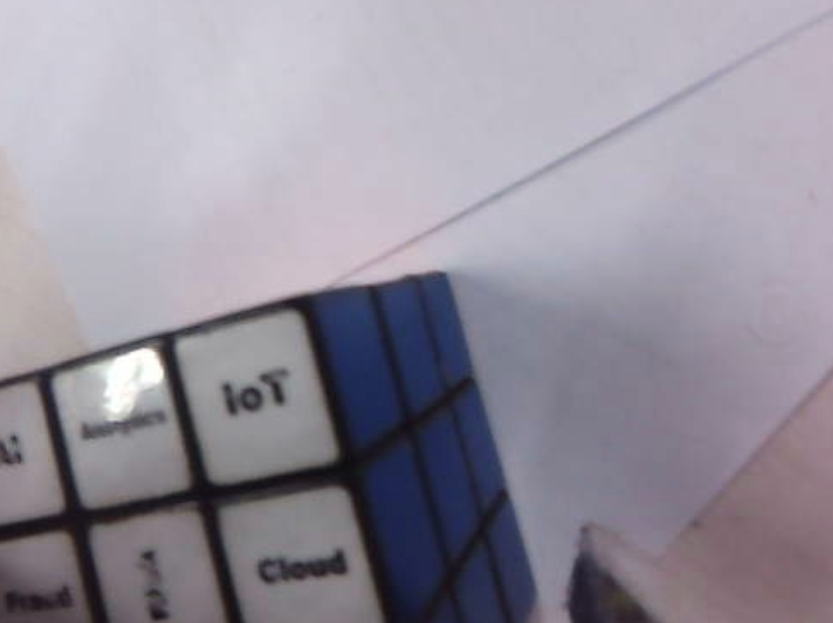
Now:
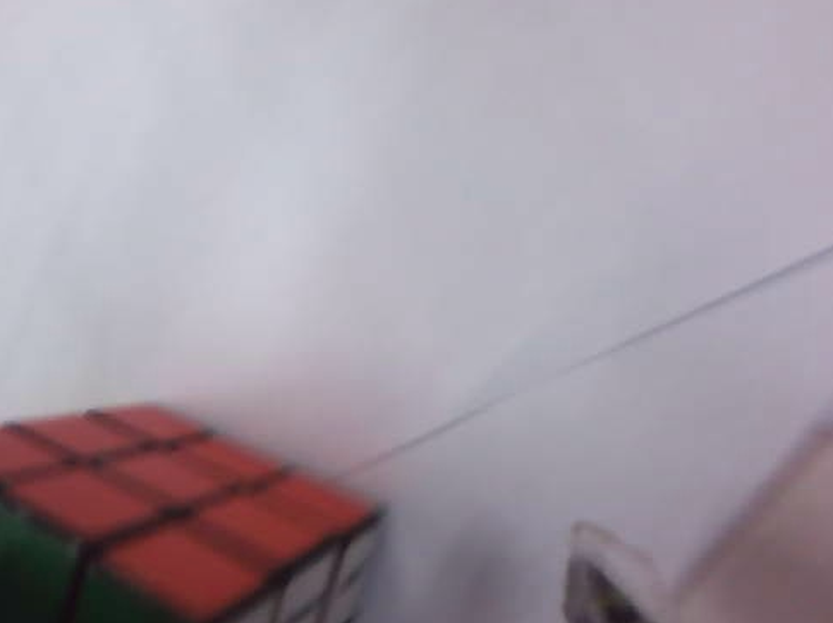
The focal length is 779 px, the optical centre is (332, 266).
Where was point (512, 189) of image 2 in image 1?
out of view
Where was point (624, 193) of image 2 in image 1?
out of view
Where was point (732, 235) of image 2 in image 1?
out of view
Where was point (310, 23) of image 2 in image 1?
out of view
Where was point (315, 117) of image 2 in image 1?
out of view
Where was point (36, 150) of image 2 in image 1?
out of view
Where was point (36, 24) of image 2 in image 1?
out of view
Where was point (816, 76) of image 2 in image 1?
out of view
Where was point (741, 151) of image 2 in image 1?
out of view
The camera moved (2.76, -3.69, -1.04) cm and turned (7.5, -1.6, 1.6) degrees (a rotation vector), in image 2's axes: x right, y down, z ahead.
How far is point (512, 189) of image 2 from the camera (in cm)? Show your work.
Match in image 1: out of view, so can't triangulate
Depth ≈ 13.4 cm
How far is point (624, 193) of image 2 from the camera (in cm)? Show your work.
Match in image 1: out of view, so can't triangulate
Depth ≈ 12.6 cm
